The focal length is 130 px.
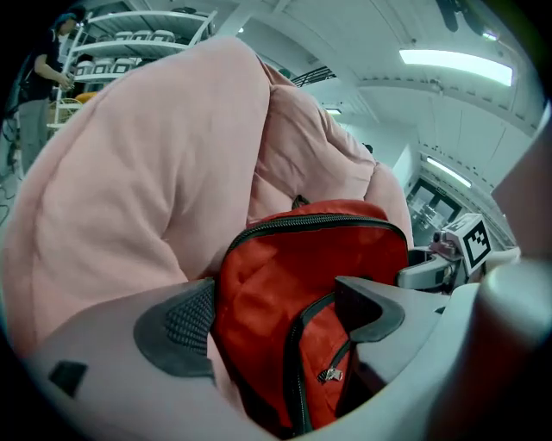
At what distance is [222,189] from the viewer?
0.350 ft

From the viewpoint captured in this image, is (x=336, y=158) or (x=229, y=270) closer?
(x=229, y=270)

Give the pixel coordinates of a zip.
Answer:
(333, 375)

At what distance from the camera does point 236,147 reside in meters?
0.12

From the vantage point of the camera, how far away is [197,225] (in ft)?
0.28

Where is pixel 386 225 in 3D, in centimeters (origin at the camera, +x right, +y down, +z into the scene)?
(14.4, 0.8, 14.1)

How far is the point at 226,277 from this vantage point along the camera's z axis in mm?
101

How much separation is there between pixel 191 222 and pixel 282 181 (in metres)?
0.16

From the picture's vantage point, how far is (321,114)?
0.20 meters

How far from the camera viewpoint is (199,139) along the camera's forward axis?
0.249ft

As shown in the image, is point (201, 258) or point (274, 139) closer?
point (201, 258)

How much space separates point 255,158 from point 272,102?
0.367 ft

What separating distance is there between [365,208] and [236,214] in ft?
0.54

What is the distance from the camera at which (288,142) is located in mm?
192

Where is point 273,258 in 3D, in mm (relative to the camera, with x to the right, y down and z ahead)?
(-3, 38, 120)

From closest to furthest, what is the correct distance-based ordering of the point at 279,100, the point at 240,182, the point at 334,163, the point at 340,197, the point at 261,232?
the point at 261,232 → the point at 240,182 → the point at 279,100 → the point at 334,163 → the point at 340,197

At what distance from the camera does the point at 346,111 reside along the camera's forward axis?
3081mm

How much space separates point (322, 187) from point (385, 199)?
258 millimetres
